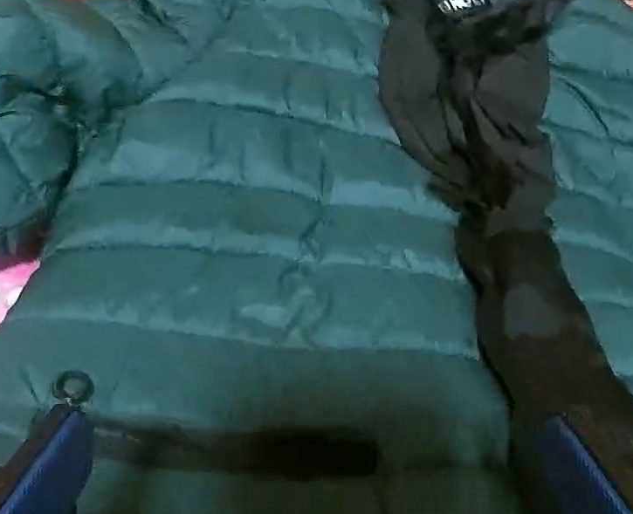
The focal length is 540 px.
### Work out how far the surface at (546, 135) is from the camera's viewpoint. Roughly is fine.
32 centimetres.

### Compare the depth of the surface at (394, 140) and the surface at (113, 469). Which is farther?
The surface at (394, 140).

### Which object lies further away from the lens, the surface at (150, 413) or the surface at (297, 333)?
The surface at (297, 333).

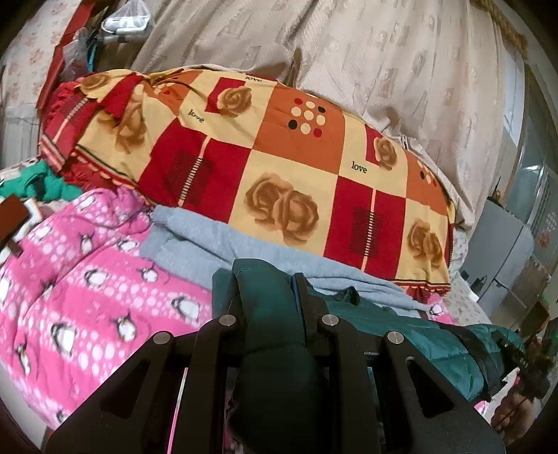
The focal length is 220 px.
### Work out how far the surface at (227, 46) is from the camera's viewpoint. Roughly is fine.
68 centimetres.

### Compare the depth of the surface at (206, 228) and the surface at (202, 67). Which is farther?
The surface at (202, 67).

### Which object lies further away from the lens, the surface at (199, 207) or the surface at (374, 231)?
The surface at (374, 231).

